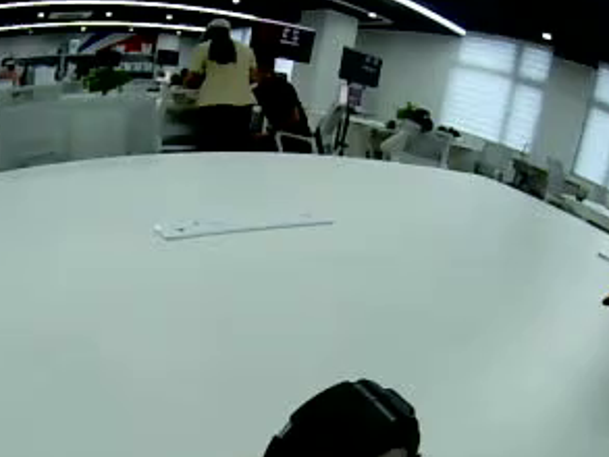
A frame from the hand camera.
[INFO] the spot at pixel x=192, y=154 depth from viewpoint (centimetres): 115.5
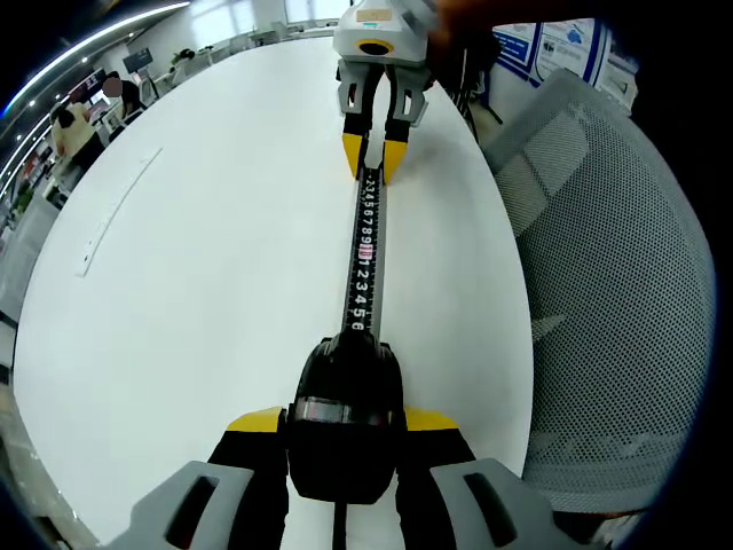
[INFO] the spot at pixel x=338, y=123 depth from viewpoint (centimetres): 29.4
